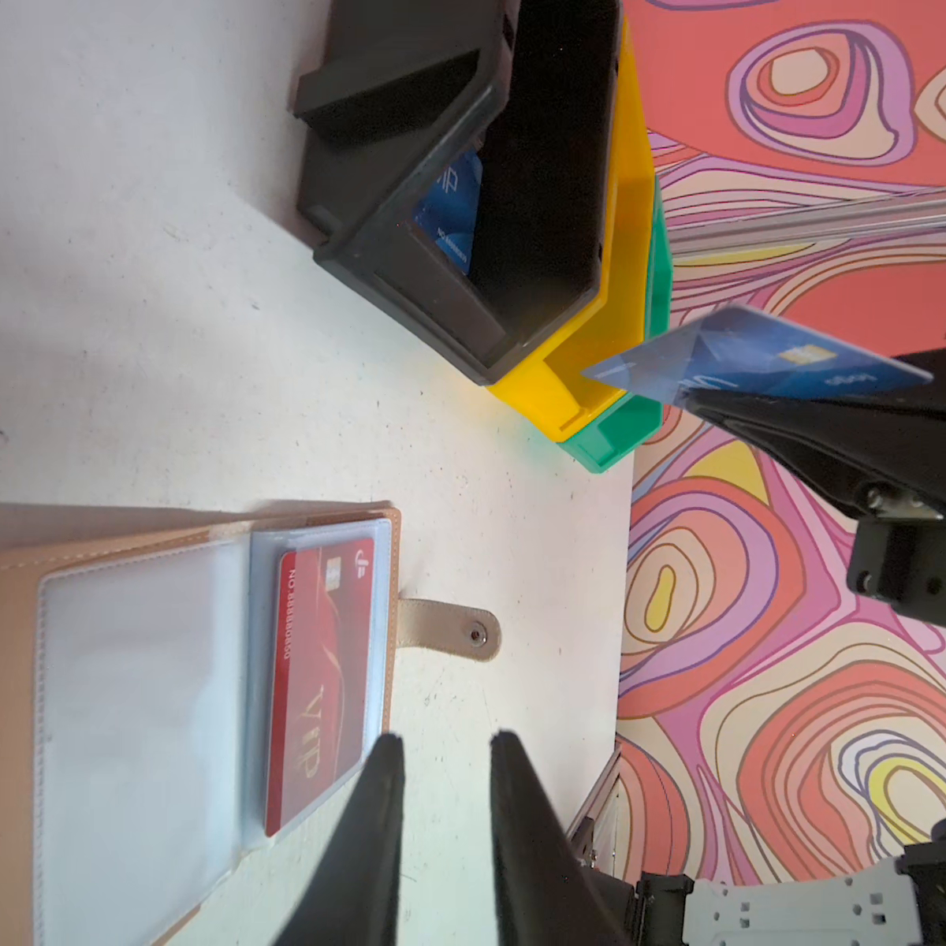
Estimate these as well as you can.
(1) Camera's-eye view: which sideways move, left or right, would carry the gripper clear of the blue card located at [767, 361]?
Solution: left
(2) Hit the card holder located at [2, 696] sideways toward the farthest side edge of the frame. Which way is that, right or left?
Solution: right
(3) Which side should I shove the blue card located at [767, 361] from, left or right, so it slides out of the frame across the more distant side edge?
Solution: right
